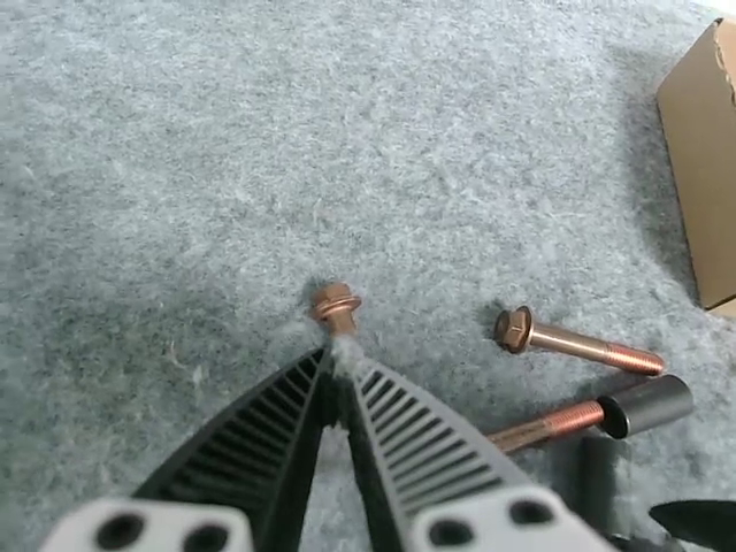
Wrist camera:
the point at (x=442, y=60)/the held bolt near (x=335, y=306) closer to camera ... The held bolt near (x=335, y=306)
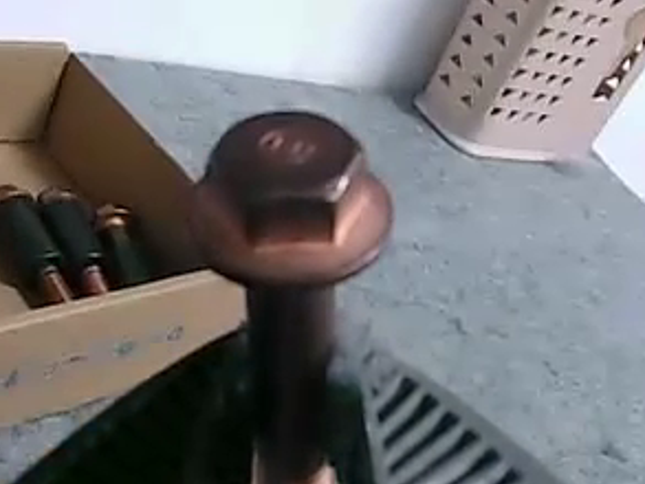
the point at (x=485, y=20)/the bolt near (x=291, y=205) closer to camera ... The bolt near (x=291, y=205)
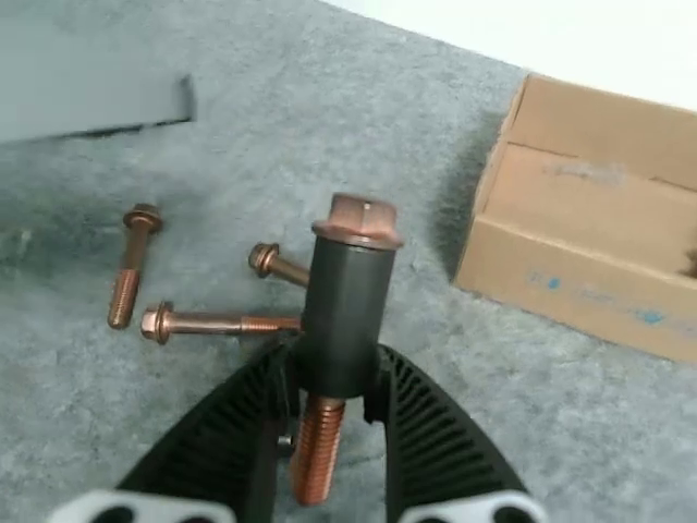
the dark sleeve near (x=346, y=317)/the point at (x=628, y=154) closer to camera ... The dark sleeve near (x=346, y=317)
